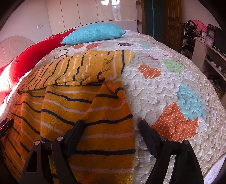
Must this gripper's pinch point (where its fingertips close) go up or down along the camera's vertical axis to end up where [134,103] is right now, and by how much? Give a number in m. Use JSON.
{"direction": "up", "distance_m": 0.028}

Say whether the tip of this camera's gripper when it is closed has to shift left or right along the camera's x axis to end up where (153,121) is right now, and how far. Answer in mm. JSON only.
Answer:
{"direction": "right", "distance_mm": 58}

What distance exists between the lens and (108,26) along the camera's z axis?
0.41 metres

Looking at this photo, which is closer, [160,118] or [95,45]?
[160,118]

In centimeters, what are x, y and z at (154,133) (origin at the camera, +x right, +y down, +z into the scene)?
(4.5, 3.7, 7.6)

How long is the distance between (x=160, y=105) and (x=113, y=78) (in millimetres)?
89

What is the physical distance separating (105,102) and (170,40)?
2.99 metres

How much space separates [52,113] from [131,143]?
0.386 ft

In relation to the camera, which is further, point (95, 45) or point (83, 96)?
point (95, 45)

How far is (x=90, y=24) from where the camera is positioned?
43.9 centimetres

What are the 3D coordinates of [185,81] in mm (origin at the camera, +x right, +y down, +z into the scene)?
(178, -38, 151)

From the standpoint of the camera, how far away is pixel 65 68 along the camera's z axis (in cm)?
19.0

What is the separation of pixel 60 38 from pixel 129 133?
1008 millimetres

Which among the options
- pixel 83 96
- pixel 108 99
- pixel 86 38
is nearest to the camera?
pixel 108 99

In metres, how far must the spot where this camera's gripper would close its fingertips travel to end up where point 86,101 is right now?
0.05

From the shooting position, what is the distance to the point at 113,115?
0.353 feet

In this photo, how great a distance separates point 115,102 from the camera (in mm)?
120

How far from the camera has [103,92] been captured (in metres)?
0.13

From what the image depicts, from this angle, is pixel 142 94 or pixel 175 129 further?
pixel 142 94

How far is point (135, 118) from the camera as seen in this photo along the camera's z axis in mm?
116

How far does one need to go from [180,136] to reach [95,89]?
0.16 m

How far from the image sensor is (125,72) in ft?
0.62

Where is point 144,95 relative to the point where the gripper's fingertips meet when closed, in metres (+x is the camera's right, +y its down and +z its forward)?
(0.055, -0.040, 0.012)

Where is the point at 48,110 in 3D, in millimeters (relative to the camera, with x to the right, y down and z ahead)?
(-97, 20, 109)

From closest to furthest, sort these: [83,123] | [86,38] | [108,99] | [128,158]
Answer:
[128,158]
[83,123]
[108,99]
[86,38]

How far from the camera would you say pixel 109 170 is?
0.07 meters

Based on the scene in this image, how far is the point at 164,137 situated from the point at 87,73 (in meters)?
0.17
